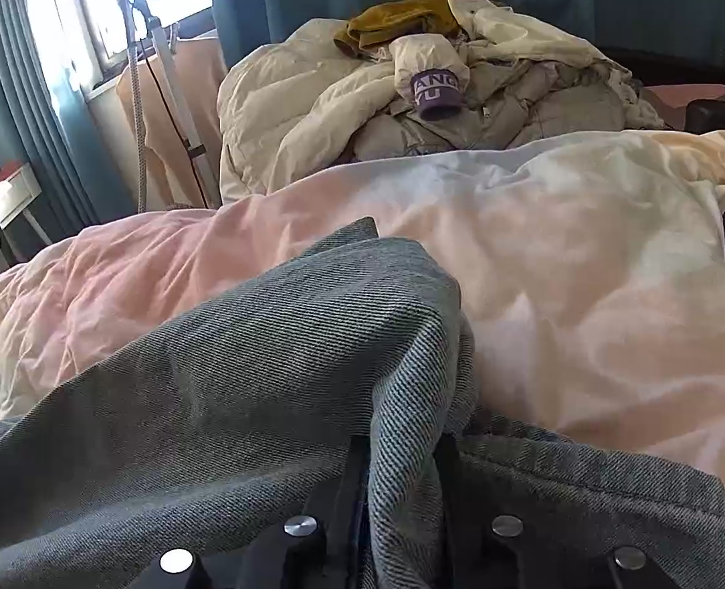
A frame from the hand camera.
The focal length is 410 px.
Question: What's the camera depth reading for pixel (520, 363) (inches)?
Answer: About 6.2 inches.

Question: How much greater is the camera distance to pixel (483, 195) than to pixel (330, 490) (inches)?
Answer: About 6.5 inches.

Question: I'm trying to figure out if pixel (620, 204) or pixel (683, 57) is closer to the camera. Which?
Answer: Pixel (620, 204).

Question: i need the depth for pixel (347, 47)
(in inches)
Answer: About 33.0 inches.

